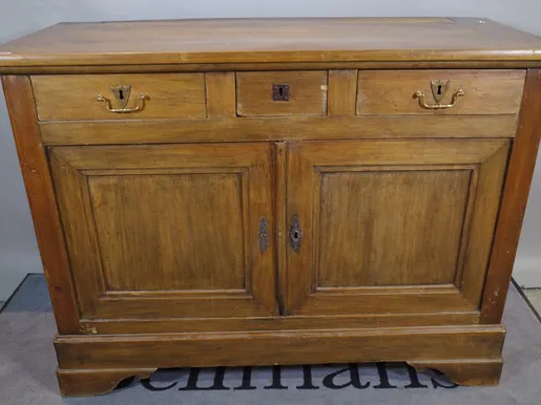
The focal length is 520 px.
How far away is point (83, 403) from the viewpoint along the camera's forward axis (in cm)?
156

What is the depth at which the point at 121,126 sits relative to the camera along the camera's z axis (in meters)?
1.26

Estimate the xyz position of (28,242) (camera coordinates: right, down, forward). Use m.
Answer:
(-0.95, 0.16, 2.07)

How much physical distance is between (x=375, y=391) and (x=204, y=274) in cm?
64

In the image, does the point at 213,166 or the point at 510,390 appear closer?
the point at 213,166

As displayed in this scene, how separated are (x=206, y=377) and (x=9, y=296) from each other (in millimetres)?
932

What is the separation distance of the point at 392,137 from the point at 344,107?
15 cm

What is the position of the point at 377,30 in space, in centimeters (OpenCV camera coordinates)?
(29, -47, 143)

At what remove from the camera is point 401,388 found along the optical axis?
1.59 meters

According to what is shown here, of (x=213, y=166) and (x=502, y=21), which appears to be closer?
(x=213, y=166)

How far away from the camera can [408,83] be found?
123 centimetres

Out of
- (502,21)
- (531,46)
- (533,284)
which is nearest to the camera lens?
(531,46)

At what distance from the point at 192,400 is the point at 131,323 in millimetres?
296

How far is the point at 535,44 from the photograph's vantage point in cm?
120

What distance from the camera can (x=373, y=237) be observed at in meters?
1.41

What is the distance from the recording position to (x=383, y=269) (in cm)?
146

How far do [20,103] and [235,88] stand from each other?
51 centimetres

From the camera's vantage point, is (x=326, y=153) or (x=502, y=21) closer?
(x=326, y=153)

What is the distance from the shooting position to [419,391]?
1576 mm

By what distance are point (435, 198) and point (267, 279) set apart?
50 cm

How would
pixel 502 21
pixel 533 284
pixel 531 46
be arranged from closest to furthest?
pixel 531 46 < pixel 502 21 < pixel 533 284

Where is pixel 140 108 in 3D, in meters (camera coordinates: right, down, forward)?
(-0.31, -0.22, 1.24)

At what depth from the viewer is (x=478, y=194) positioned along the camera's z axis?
1.36m
